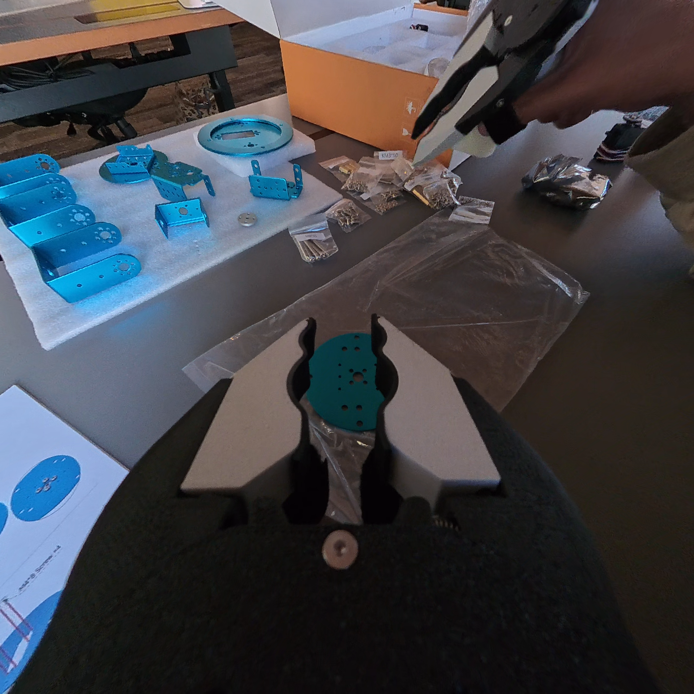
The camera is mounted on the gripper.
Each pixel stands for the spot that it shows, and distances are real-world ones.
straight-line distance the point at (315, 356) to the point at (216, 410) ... 145 mm
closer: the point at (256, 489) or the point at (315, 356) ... the point at (256, 489)
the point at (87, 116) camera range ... 1419 mm
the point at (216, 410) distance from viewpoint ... 82 mm
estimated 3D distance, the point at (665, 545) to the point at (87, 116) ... 2277 mm
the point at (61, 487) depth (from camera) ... 176 mm
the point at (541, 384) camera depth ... 215 mm
